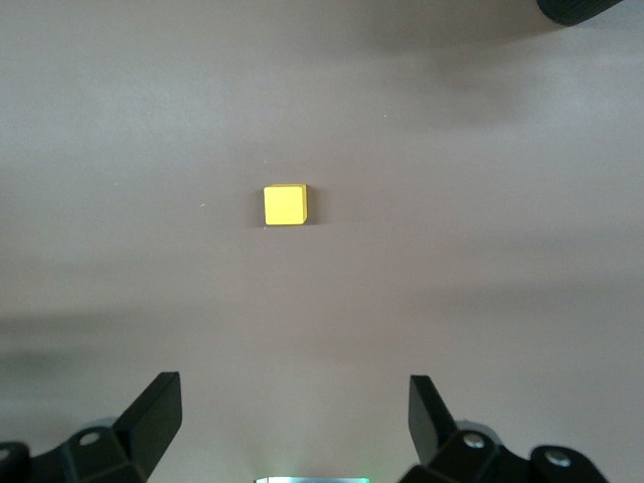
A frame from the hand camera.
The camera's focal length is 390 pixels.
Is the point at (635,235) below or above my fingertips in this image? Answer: above
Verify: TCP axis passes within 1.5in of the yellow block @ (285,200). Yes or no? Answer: no
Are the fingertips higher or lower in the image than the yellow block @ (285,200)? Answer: lower
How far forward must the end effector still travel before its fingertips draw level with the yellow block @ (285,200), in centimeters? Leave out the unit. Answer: 35.1
